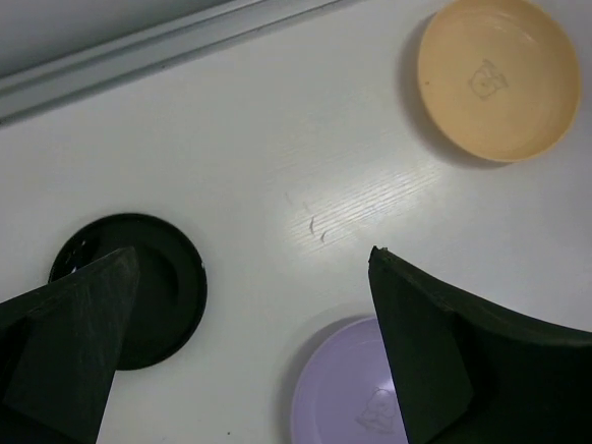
fingertips—the small black plate at [172, 286] distance? Roughly is fine. -> 267mm
How far past the fingertips, in the pointing direction, is the lavender plate at [344, 410]? Roughly is fine. -> 21mm
Which way to the lavender plate at [344, 410] from the tool tip, left or right? -> right
